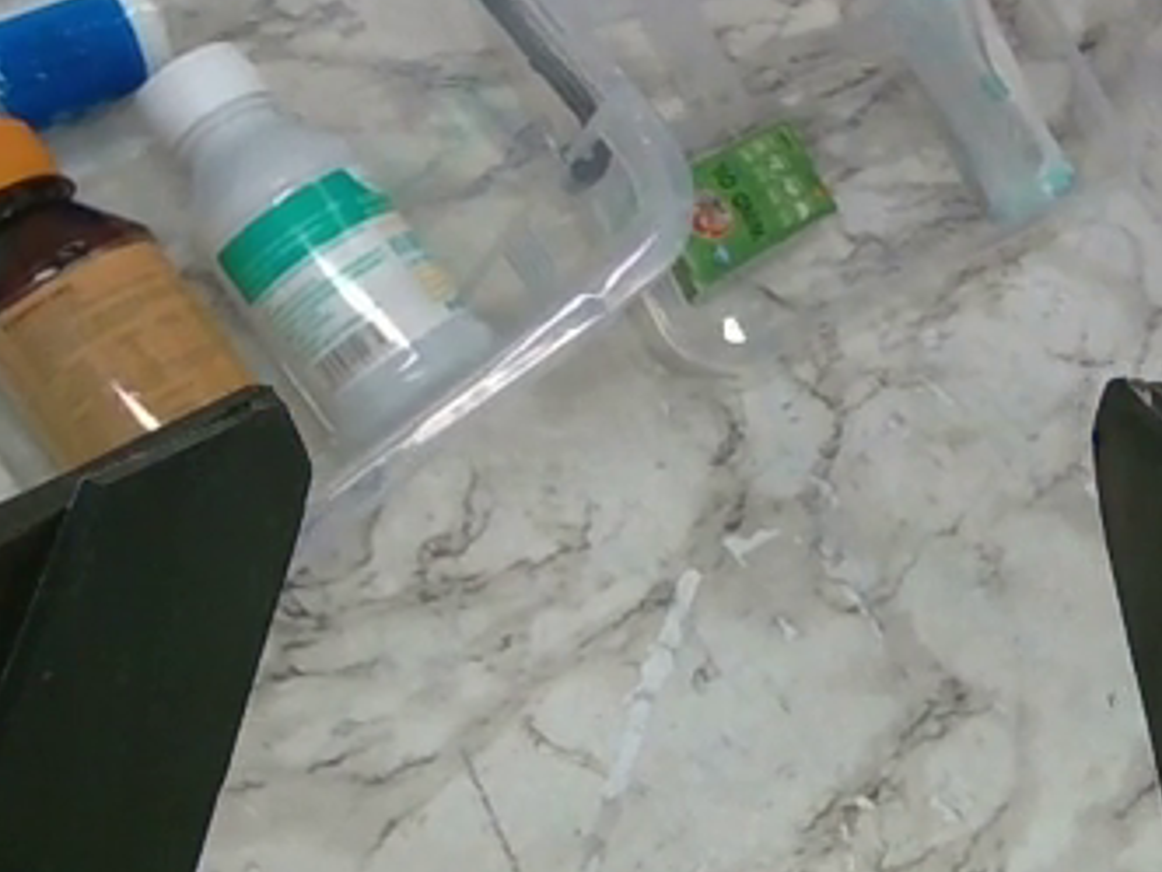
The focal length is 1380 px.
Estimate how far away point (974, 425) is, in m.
0.439
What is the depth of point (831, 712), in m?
0.379
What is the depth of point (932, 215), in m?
0.464
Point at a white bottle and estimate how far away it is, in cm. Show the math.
Pixel: (355, 309)
Opposite edges: (229, 282), (370, 179)
Size in the image = sqrt((370 - 229)^2 + (282 - 179)^2) = 175 px
True size ≈ 4.0 cm
Depth = focal length * true size / size in the image = 1380 * 4.0 / 175 = 31.5 cm
